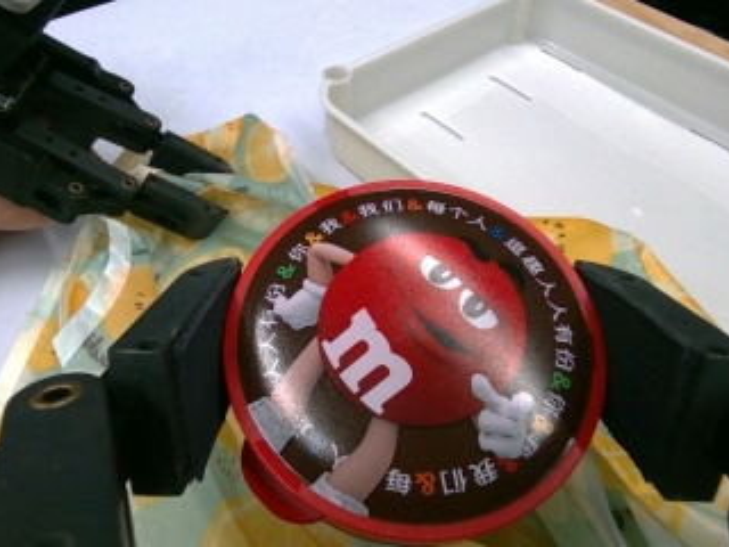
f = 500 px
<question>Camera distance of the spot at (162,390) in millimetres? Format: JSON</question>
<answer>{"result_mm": 67}</answer>
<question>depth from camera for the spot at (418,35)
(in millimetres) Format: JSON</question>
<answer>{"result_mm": 299}</answer>
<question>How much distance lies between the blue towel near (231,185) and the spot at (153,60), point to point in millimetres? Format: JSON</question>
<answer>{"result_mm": null}</answer>
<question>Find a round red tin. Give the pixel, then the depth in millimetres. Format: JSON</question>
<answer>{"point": [415, 361], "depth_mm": 83}</answer>
